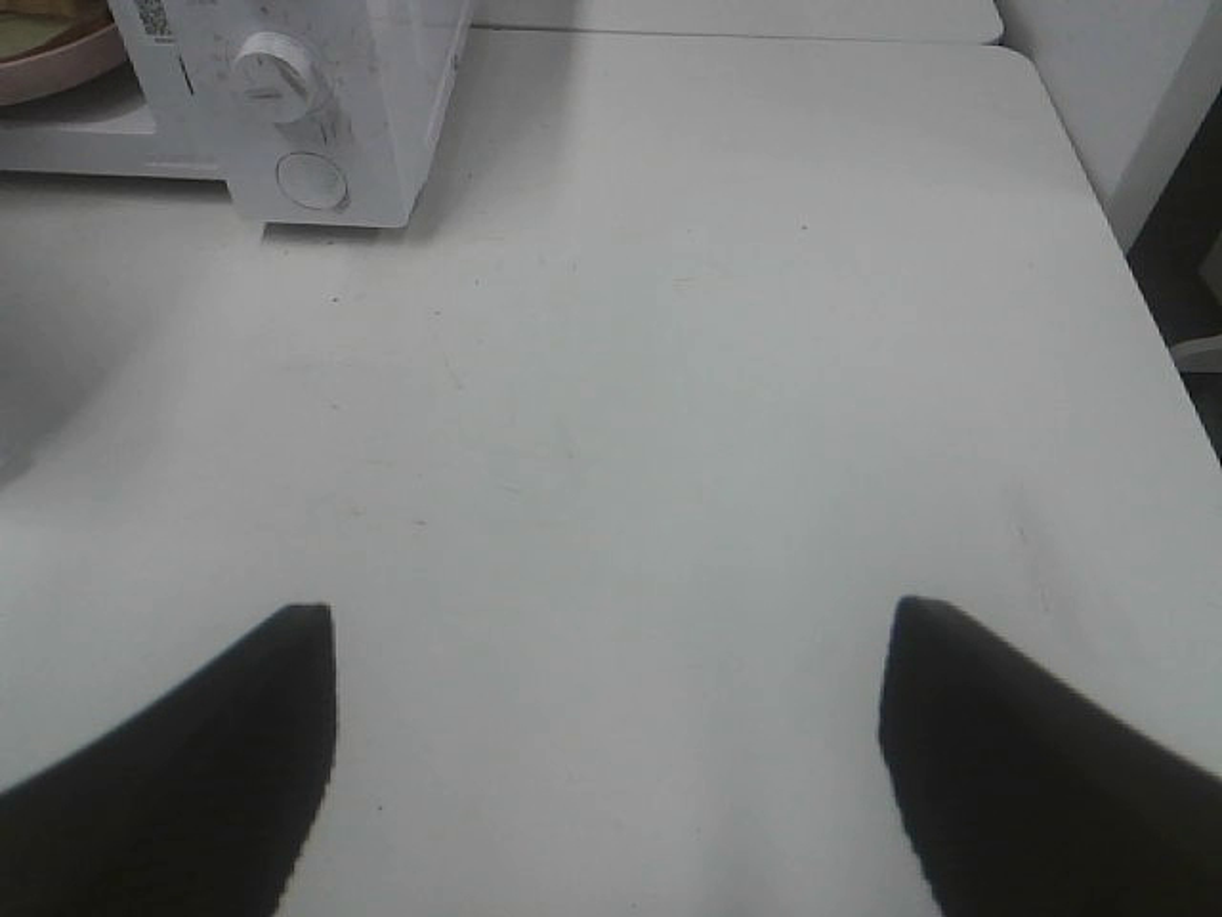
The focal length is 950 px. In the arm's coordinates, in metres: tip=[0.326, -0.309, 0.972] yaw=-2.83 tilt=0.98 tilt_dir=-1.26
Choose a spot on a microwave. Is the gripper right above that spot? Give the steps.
Microwave: at (363, 96)
Going straight down, the gripper lands: below the picture
Gap right in the picture ≈ -0.110 m
Gap up in the picture ≈ 0.349 m
Picture right, in the arm's axes = (cos(yaw), sin(yaw)) = (cos(-2.83), sin(-2.83)) = (-0.952, -0.307)
Picture up, in the arm's axes = (-sin(yaw), cos(yaw)) = (0.307, -0.952)
Move = gap right × picture right + gap up × picture up = -0.110 × (-0.952, -0.307) + 0.349 × (0.307, -0.952) = (0.212, -0.298) m
New position = tip + move = (0.326, -0.309) + (0.212, -0.298) = (0.538, -0.607) m
Length of the move = √(0.212² + (-0.298)²) = 0.366 m
Lined up (within 0.02 m)? 0.366 ≥ 0.02, so no
